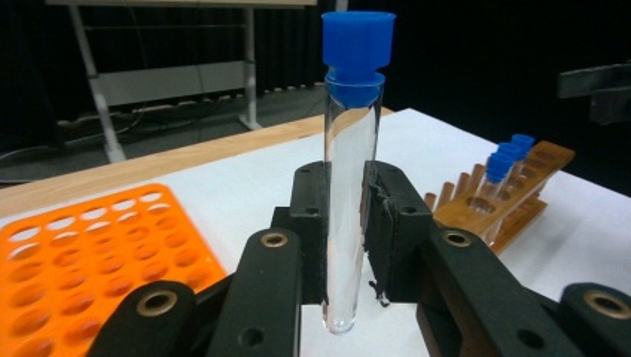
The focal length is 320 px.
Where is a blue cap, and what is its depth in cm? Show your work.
Position in the image: (500, 162)
Opposite edges: (490, 180), (503, 154)
Size in pixels = sqrt((503 - 490)^2 + (180 - 154)^2) = 29 px
Real size: about 2.1 cm
Depth = focal length * real size / size in pixels = 320 * 2.1 / 29 = 23.2 cm
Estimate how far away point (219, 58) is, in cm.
208.1
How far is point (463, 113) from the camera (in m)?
1.078
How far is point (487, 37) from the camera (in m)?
0.958
